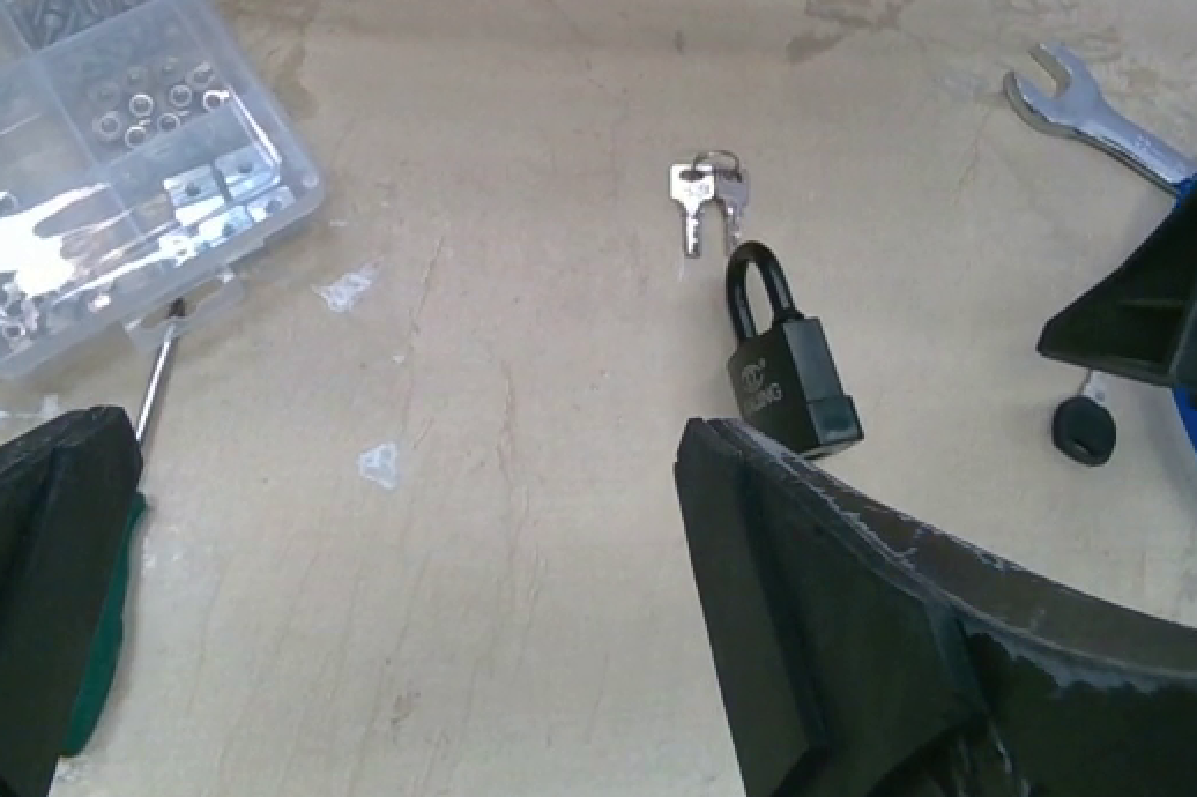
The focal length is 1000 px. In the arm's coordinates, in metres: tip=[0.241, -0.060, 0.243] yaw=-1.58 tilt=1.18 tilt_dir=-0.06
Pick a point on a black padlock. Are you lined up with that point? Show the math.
Black padlock: pixel (798, 407)
Where the gripper would land if lowered straight down: (343, 545)
Error right in the picture ≈ 0.160 m
Error up in the picture ≈ 0.046 m
Picture right, in the arm's axes = (cos(yaw), sin(yaw)) = (cos(-1.58), sin(-1.58)) = (-0.009, -1.000)
Picture up, in the arm's axes = (-sin(yaw), cos(yaw)) = (1.000, -0.009)
Move = error right * picture right + error up * picture up = 0.160 * (-0.009, -1.000) + 0.046 * (1.000, -0.009) = (0.045, -0.160) m
Target = tip + move = (0.241, -0.060) + (0.045, -0.160) = (0.286, -0.220) m
Length of the move = sqrt(0.045^2 + (-0.160)^2) = 0.166 m
Lined up (within 0.02 m)? 0.166 >= 0.02, so no
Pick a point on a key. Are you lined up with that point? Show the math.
Key: pixel (689, 176)
Where the gripper would land if lowered straight down: (343, 545)
Error right in the picture ≈ 0.144 m
Error up in the picture ≈ 0.156 m
Picture right, in the arm's axes = (cos(yaw), sin(yaw)) = (cos(-1.58), sin(-1.58)) = (-0.009, -1.000)
Picture up, in the arm's axes = (-sin(yaw), cos(yaw)) = (1.000, -0.009)
Move = error right * picture right + error up * picture up = 0.144 * (-0.009, -1.000) + 0.156 * (1.000, -0.009) = (0.155, -0.145) m
Target = tip + move = (0.241, -0.060) + (0.155, -0.145) = (0.396, -0.205) m
Length of the move = sqrt(0.155^2 + (-0.145)^2) = 0.212 m
Lined up (within 0.02 m)? 0.212 >= 0.02, so no
